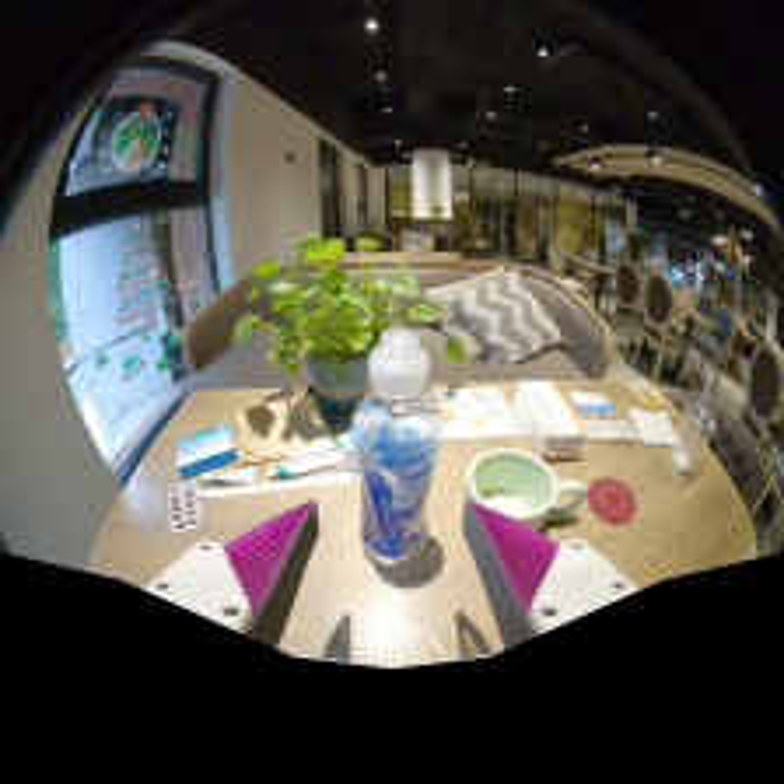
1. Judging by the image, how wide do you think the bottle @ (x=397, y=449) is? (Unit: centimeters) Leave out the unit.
5.9
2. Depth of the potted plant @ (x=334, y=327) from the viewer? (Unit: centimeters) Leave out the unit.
42.7
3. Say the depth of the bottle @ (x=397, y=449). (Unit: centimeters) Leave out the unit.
20.7
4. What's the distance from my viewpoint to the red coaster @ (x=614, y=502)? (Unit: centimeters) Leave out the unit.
32.9
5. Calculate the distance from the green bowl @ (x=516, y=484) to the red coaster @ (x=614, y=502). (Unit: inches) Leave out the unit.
6.7
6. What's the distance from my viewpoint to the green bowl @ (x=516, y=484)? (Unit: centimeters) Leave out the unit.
34.5
